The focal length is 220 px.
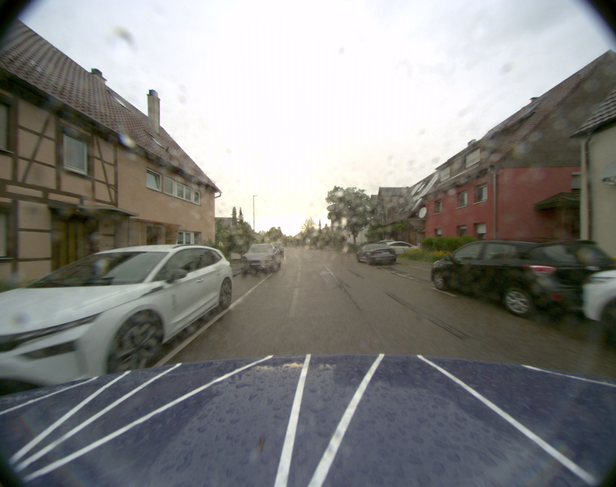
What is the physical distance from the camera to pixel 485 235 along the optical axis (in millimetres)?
13242

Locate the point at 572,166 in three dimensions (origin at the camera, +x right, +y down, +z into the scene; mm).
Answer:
(14114, -4236, 11582)

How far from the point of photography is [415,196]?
92.0 ft

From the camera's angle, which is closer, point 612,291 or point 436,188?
point 612,291

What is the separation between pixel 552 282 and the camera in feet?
12.3

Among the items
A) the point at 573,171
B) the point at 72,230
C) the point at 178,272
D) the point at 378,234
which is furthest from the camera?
the point at 378,234

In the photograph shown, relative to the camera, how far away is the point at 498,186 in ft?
39.2

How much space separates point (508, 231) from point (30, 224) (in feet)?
63.9

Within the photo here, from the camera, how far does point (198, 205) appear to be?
1448 cm

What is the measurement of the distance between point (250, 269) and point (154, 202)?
5650 millimetres

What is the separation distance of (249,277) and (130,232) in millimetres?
5445

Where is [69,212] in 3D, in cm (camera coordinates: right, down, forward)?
(-697, -98, 630)

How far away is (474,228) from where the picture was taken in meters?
13.8

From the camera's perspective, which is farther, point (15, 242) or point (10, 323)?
point (15, 242)

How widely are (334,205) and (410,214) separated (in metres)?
13.4

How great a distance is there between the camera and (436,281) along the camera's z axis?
258 inches

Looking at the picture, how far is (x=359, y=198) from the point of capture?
31833mm

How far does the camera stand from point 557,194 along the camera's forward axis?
11.6 metres

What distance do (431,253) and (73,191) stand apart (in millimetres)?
17481

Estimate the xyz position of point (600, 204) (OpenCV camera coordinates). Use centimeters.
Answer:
(1022, -144, 760)

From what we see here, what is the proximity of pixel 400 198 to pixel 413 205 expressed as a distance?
762 centimetres

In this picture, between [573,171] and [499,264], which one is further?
[573,171]

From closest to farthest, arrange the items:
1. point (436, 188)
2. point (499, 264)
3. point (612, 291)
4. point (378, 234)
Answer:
1. point (612, 291)
2. point (499, 264)
3. point (436, 188)
4. point (378, 234)
